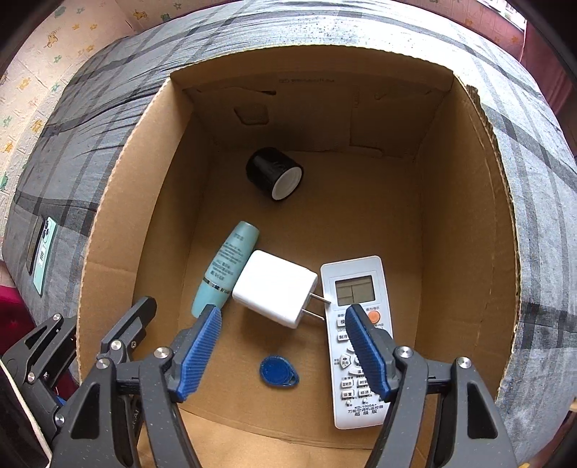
How far back from the lens is the white remote control located at x=339, y=378 (cm)? Digits only.
13.4
Could a parallel gripper set to 10 centimetres close around the black cylindrical jar located at x=273, y=172?
Yes
Which of these two is further from the camera: the white plug adapter located at x=275, y=292, the open cardboard box located at x=119, y=230?
white plug adapter
Depth of the teal bottle located at x=225, y=270 from the viewer (cm)? Digits only.
16.4
